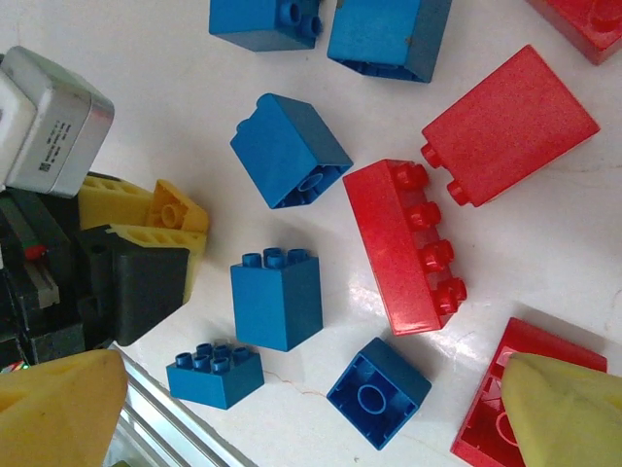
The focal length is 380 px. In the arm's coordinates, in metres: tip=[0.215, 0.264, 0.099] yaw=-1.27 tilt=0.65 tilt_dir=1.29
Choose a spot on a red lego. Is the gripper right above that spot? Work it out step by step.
Red lego: at (521, 119)
Going straight down, the gripper lands at: (395, 308)
Gap right in the picture ≈ 0.038 m
Gap up in the picture ≈ 0.064 m
Picture right, in the arm's axes = (cos(yaw), sin(yaw)) = (cos(-1.27), sin(-1.27)) = (0.296, -0.955)
Picture up, in the arm's axes = (-sin(yaw), cos(yaw)) = (0.955, 0.296)
Move = gap right · picture right + gap up · picture up = 0.038 · (0.296, -0.955) + 0.064 · (0.955, 0.296) = (0.072, -0.017) m
Goal = tip + move = (0.215, 0.264) + (0.072, -0.017) = (0.287, 0.247) m
Distance to move = √(0.072² + (-0.017)²) = 0.074 m
Lined up (within 0.02 m)? 0.074 ≥ 0.02, so no
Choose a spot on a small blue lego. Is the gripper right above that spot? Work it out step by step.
Small blue lego: at (277, 297)
Going straight down, the gripper lands at: (395, 308)
Gap right in the picture ≈ -0.055 m
Gap up in the picture ≈ -0.005 m, after correcting for the viewing angle (in raw pixels, the point is above the landing spot)
Picture right, in the arm's axes = (cos(yaw), sin(yaw)) = (cos(-1.27), sin(-1.27)) = (0.296, -0.955)
Picture up, in the arm's axes = (-sin(yaw), cos(yaw)) = (0.955, 0.296)
Move = gap right · picture right + gap up · picture up = -0.055 · (0.296, -0.955) + (-0.005) · (0.955, 0.296) = (-0.021, 0.051) m
Goal = tip + move = (0.215, 0.264) + (-0.021, 0.051) = (0.194, 0.315) m
Distance to move = √((-0.021)² + 0.051²) = 0.055 m
Lined up (within 0.02 m)? 0.055 ≥ 0.02, so no
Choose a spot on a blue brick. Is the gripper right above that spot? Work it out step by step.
Blue brick: at (293, 158)
Going straight down, the gripper lands at: (395, 308)
Gap right in the picture ≈ -0.045 m
Gap up in the picture ≈ 0.056 m
Picture right, in the arm's axes = (cos(yaw), sin(yaw)) = (cos(-1.27), sin(-1.27)) = (0.296, -0.955)
Picture up, in the arm's axes = (-sin(yaw), cos(yaw)) = (0.955, 0.296)
Move = gap right · picture right + gap up · picture up = -0.045 · (0.296, -0.955) + 0.056 · (0.955, 0.296) = (0.040, 0.060) m
Goal = tip + move = (0.215, 0.264) + (0.040, 0.060) = (0.255, 0.324) m
Distance to move = √(0.040² + 0.060²) = 0.072 m
Lined up (within 0.02 m)? 0.072 ≥ 0.02, so no
